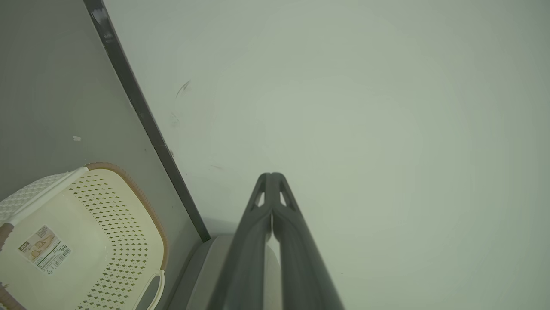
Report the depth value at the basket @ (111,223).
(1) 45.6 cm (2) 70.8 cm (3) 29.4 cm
(1) 45.6 cm
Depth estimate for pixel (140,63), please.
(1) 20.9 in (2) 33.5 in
(1) 20.9 in
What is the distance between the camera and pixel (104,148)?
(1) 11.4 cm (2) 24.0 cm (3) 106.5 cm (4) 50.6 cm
(4) 50.6 cm
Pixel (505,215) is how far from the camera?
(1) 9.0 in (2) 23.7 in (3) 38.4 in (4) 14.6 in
(2) 23.7 in
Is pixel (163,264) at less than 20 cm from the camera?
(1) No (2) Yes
(1) No
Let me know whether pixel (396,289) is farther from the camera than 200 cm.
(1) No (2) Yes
(1) No
